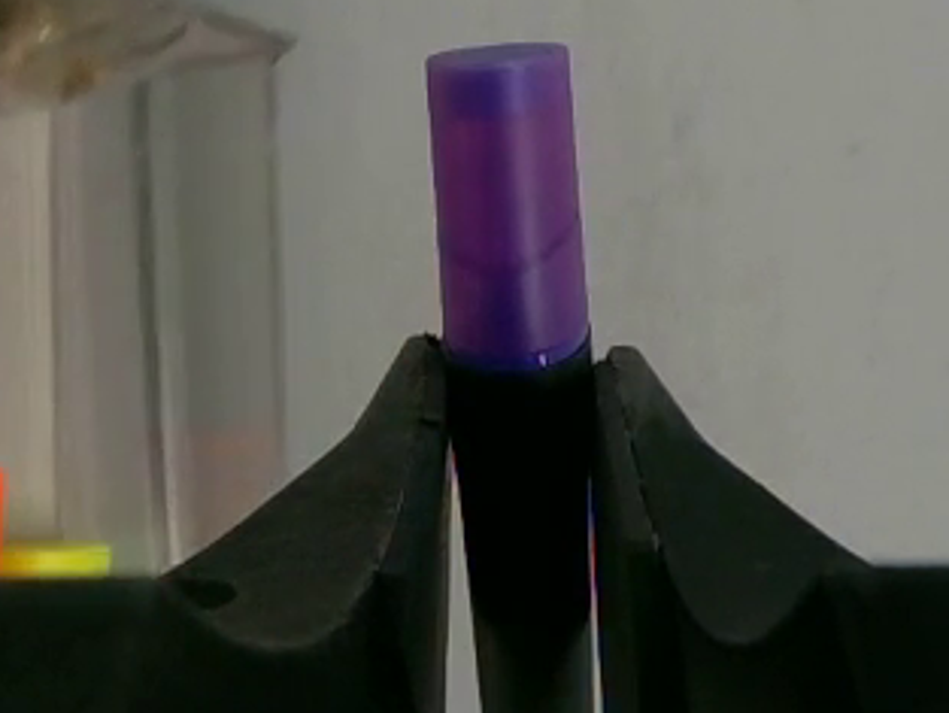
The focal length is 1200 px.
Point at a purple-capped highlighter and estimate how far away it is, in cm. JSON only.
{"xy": [501, 98], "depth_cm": 11.6}
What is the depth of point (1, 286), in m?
0.251
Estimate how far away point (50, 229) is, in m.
0.265
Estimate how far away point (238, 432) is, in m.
0.340
